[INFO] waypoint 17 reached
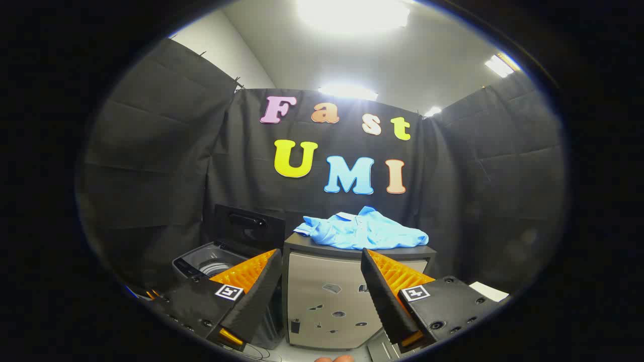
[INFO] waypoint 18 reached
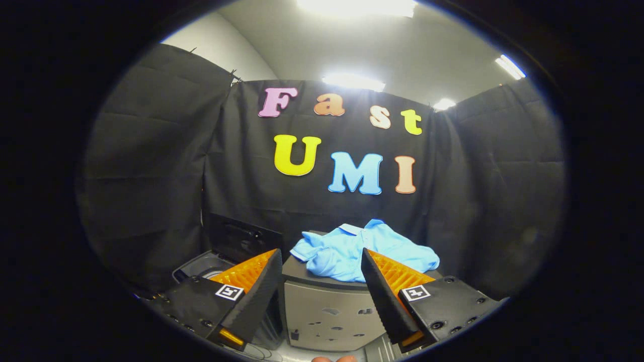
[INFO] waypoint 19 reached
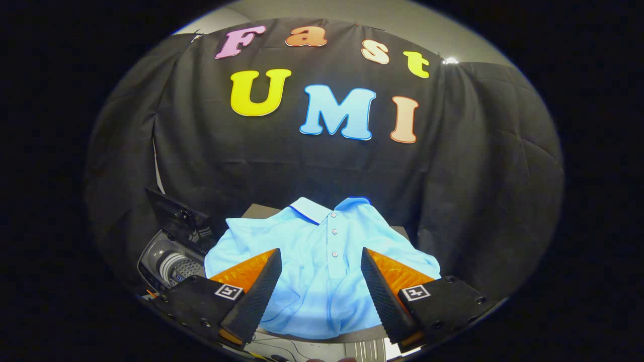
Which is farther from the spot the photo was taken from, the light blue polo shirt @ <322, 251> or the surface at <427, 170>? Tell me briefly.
The surface at <427, 170>, I'd say.
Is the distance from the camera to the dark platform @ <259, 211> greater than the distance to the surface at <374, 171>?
no
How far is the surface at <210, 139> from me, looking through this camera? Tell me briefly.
Estimated at 27 inches.
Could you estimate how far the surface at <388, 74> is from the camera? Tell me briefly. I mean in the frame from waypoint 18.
Depth: 76 inches.
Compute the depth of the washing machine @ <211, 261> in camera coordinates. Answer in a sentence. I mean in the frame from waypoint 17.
Its depth is about 22 inches.
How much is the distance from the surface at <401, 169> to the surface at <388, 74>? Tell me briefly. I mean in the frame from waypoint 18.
Roughly 87 inches in a straight line.
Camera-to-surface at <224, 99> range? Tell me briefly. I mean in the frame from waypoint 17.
Estimated at 40 inches.
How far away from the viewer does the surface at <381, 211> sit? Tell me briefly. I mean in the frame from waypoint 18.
About 42 inches from the camera.
